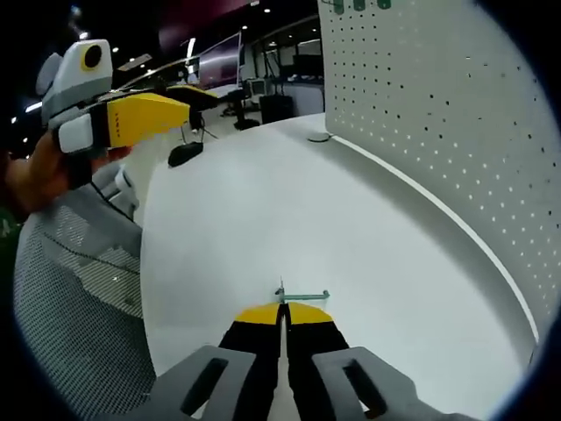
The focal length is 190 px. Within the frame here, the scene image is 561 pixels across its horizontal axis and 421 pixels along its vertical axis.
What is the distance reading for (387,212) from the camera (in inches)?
8.60

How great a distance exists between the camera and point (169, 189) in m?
0.311

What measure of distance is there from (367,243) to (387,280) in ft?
0.159

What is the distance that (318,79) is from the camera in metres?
2.158

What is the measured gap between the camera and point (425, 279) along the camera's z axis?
0.146 metres

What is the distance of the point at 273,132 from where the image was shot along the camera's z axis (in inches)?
17.80

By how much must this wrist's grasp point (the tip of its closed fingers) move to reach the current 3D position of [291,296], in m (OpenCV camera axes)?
(-0.004, 0.016, 0.029)

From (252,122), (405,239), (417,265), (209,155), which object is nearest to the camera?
(417,265)

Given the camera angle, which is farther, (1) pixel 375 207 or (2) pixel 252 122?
(2) pixel 252 122

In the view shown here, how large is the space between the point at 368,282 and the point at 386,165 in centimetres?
24.0

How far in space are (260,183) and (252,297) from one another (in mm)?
179

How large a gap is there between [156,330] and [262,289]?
0.410ft

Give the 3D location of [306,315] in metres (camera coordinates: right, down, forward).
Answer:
(0.012, 0.052, 0.088)

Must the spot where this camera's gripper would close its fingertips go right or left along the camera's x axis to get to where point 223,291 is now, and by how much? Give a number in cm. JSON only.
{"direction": "left", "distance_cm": 7.0}

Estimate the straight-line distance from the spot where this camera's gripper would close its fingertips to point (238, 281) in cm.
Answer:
7.1

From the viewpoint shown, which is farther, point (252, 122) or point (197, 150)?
point (252, 122)

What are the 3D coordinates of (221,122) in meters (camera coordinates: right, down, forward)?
(-1.368, -2.079, 3.528)

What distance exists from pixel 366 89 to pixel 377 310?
1.087 feet

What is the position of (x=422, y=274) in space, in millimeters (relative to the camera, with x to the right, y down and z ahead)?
(148, 61, 151)

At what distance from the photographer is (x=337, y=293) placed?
0.154 meters

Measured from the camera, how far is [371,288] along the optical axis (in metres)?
0.153

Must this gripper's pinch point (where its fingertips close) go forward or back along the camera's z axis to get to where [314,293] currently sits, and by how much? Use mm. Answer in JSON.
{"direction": "forward", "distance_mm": 30}

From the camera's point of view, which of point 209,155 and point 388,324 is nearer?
point 388,324

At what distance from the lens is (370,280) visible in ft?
0.520

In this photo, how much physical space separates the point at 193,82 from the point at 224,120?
3.891 ft

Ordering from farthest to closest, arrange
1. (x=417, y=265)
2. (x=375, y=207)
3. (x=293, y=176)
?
(x=293, y=176), (x=375, y=207), (x=417, y=265)

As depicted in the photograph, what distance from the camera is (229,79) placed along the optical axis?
0.539m
